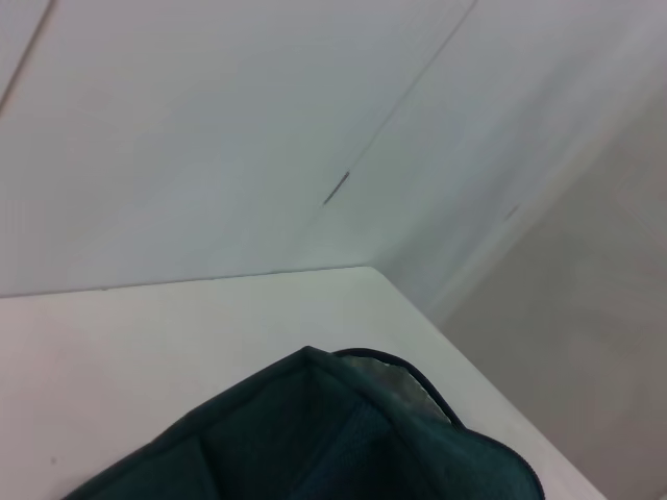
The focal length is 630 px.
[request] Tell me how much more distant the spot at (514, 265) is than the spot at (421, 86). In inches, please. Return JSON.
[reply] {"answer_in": 40.0}
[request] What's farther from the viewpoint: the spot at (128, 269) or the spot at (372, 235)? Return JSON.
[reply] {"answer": "spot at (372, 235)"}
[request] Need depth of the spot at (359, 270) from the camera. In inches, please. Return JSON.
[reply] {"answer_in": 34.6}
